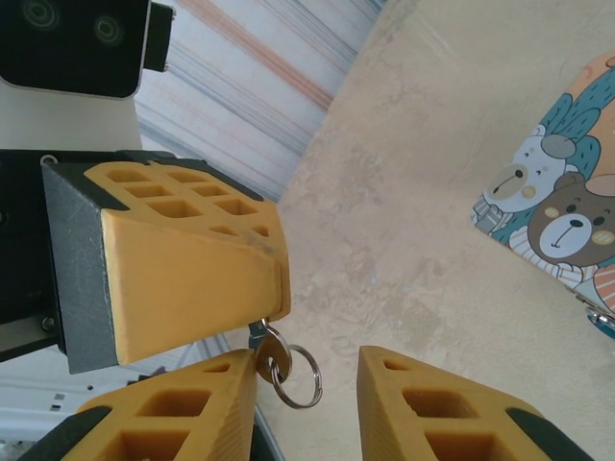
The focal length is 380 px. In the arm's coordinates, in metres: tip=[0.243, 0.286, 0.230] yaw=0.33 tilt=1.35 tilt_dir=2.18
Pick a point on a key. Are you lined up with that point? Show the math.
Key: pixel (272, 353)
Spot straight below the gripper: (313, 372)
Error right in the picture ≈ 0.000 m
Error up in the picture ≈ 0.002 m
Picture right, in the arm's axes = (cos(yaw), sin(yaw)) = (cos(0.33), sin(0.33)) = (0.946, 0.324)
Picture up, in the arm's axes = (-sin(yaw), cos(yaw)) = (-0.324, 0.946)
Move = error right × picture right + error up × picture up = 0.000 × (0.946, 0.324) + 0.002 × (-0.324, 0.946) = (-0.001, 0.002) m
Target = tip + move = (0.243, 0.286) + (-0.001, 0.002) = (0.242, 0.288) m
Length of the move = √((-0.001)² + 0.002²) = 0.002 m
Lined up (within 0.02 m)? 0.002 < 0.02, so yes
